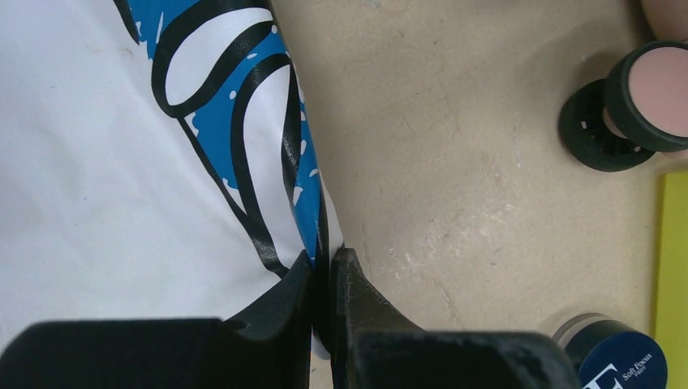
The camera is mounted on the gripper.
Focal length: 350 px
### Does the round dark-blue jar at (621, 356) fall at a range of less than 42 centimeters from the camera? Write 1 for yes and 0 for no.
1

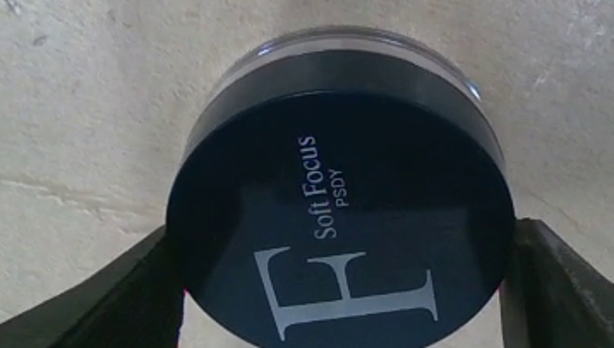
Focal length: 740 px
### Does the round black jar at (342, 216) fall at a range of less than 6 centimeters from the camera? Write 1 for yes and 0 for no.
0

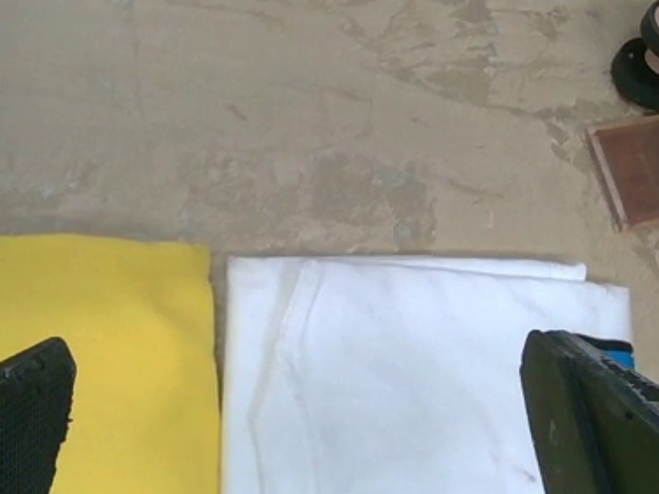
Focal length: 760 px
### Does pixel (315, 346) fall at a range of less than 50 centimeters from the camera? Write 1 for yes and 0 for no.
1

